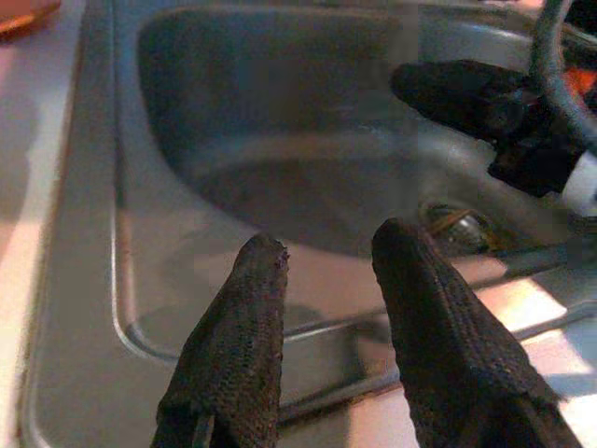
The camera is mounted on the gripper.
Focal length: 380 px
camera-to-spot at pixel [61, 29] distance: 26.2 centimeters
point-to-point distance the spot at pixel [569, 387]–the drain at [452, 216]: 38.7 centimeters
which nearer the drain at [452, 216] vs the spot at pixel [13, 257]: the spot at pixel [13, 257]
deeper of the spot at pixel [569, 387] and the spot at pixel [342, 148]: the spot at pixel [342, 148]
